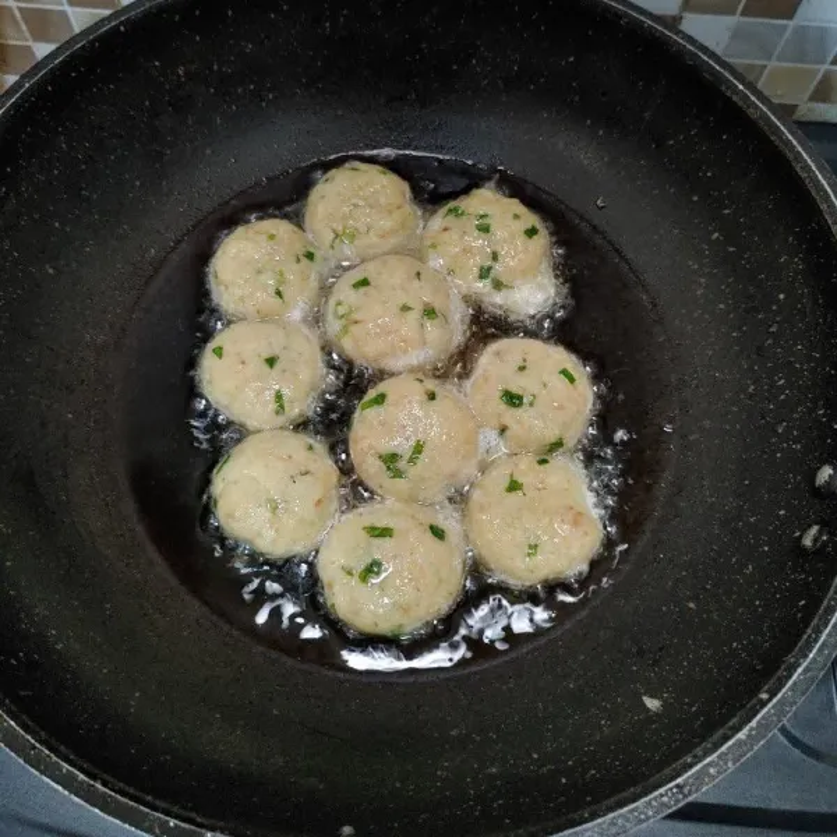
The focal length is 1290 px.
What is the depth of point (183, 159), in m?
0.493
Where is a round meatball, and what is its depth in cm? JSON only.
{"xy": [391, 568], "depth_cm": 42.5}
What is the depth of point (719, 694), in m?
0.410
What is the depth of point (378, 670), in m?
0.433
